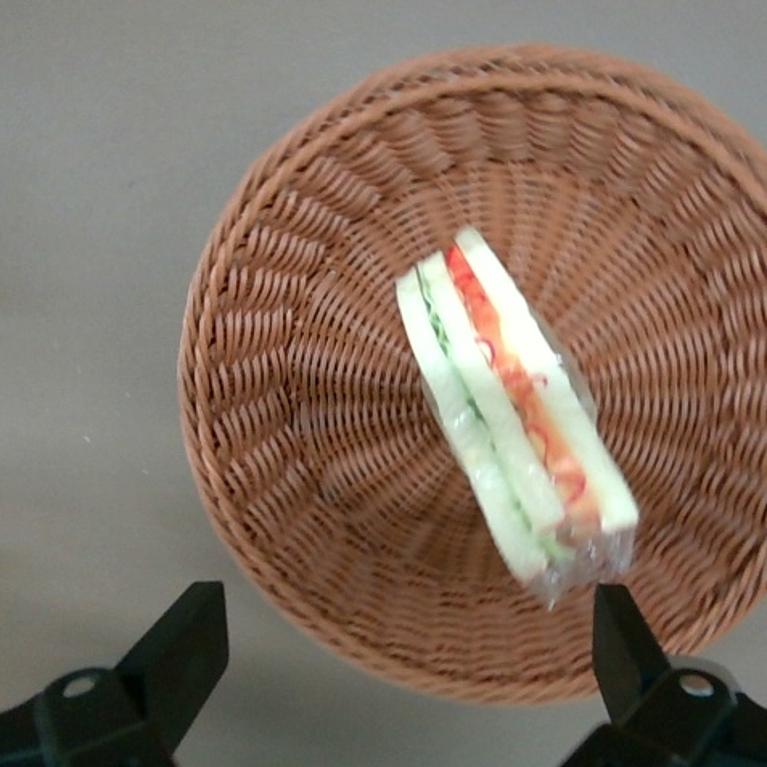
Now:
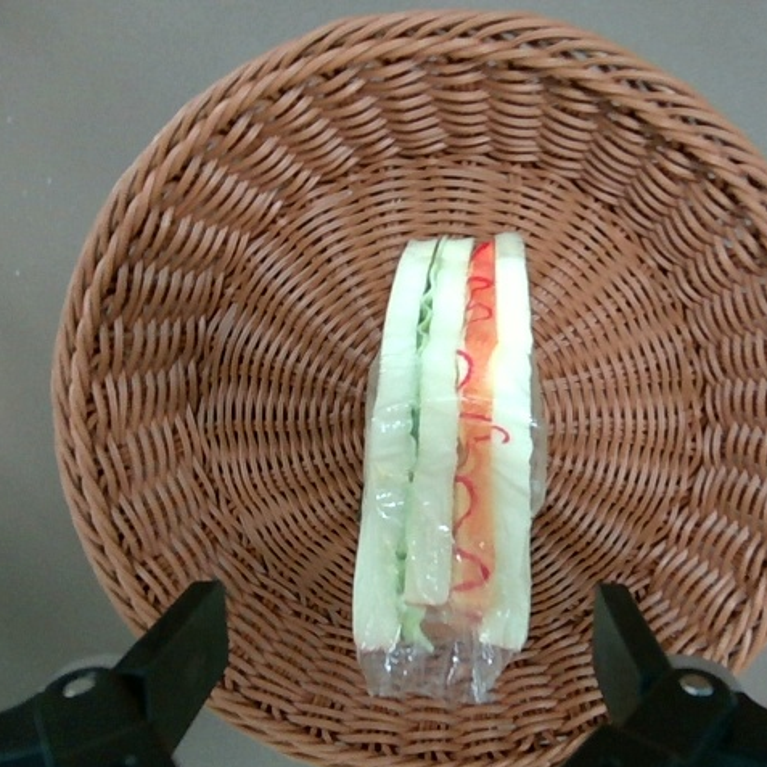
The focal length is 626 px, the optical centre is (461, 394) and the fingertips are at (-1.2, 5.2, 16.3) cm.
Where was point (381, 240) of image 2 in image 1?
[412, 251]
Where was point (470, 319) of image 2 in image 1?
[471, 311]
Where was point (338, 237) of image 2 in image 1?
[375, 260]
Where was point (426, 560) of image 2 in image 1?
[535, 497]
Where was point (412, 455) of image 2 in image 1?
[485, 431]
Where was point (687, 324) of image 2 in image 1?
[690, 260]
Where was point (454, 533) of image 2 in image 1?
[545, 468]
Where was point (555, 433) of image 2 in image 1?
[595, 382]
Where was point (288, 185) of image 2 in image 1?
[327, 231]
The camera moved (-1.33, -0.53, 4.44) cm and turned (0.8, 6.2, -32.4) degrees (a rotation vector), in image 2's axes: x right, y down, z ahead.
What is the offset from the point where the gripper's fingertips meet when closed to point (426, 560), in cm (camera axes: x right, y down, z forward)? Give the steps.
Same point in image 1: (535, 497)
Lens distortion: small
With the camera's turn undone = (535, 497) rotated by (-0.8, -6.2, 32.4) degrees = (402, 510)
Parallax in y = 510 - 560 = -50 px
Pixels from centre = 510 - 394 = 116 px
Depth = (focal length * move down - pixels from centre * move ahead) / parallax = (626 * (-0.53) - 116 * 4.44) / (-50) = (-331.78 - 515.04) / (-50) = -846.82 / (-50) = 16.9 cm
Right of the camera = (x - centre x) * depth / focal length = (426 - 461) * 16.9 / 626 = -0.9 cm
Down from the camera = (y - centre y) * depth / focal length = (560 - 394) * 16.9 / 626 = 4.5 cm
Offset = (right, down, depth) - fingertips = (-0.9, 4.5, 16.9) - (-1.2, 5.2, 16.3) = (0.3, -0.7, 0.6) cm
Between the fingers? maybe
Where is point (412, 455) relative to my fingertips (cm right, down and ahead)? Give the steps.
Same point in image 1: (485, 431)
Lens distortion: small
With the camera's turn undone = (485, 431) rotated by (-0.8, -6.2, 32.4) degrees = (395, 428)
Parallax in y = 428 - 455 = -27 px
Pixels from centre = 428 - 394 = 34 px
Depth = (focal length * move down - pixels from centre * move ahead) / parallax = (626 * (-0.53) - 34 * 4.44) / (-27) = (-331.78 - 150.96) / (-27) = -482.74 / (-27) = 17.9 cm
Right of the camera = (x - centre x) * depth / focal length = (412 - 461) * 17.9 / 626 = -1.4 cm
Down from the camera = (y - centre y) * depth / focal length = (455 - 394) * 17.9 / 626 = 1.7 cm
Offset = (right, down, depth) - fingertips = (-1.4, 1.7, 17.9) - (-1.2, 5.2, 16.3) = (-0.2, -3.5, 1.6) cm
Between the fingers? no
